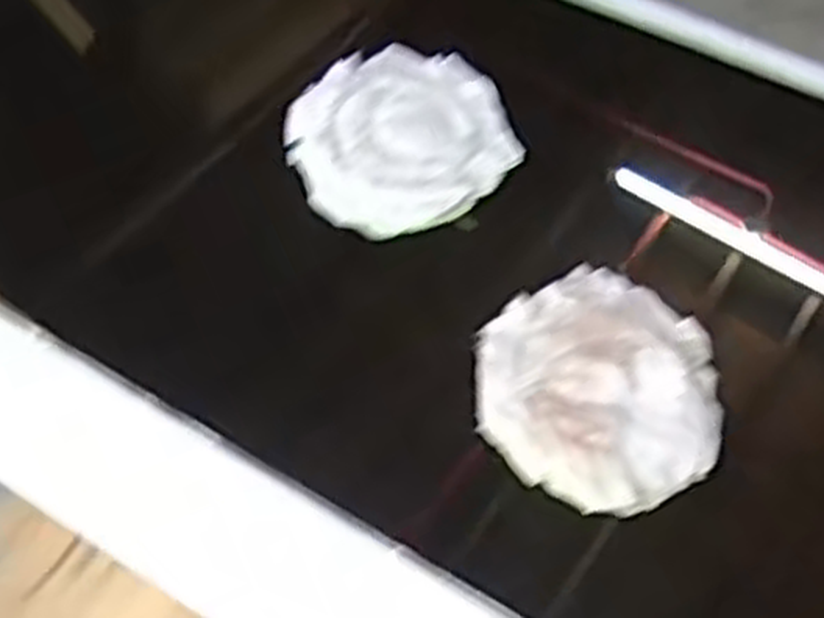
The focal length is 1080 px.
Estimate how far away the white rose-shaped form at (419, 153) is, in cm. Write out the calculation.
Edges: (303, 187), (498, 90)
Physical size ~ 19.0 cm
Apparent size = sqrt((498 - 303)**2 + (187 - 90)**2) = 218 px
Depth = focal length * physical size / apparent size = 1080 * 19.0 / 218 = 94.1 cm
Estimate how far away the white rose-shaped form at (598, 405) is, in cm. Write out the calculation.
Edges: (586, 263), (586, 515)
Physical size ~ 18.7 cm
Apparent size = 515 - 263 = 252 px
Depth = focal length * physical size / apparent size = 1080 * 18.7 / 252 = 80.1 cm
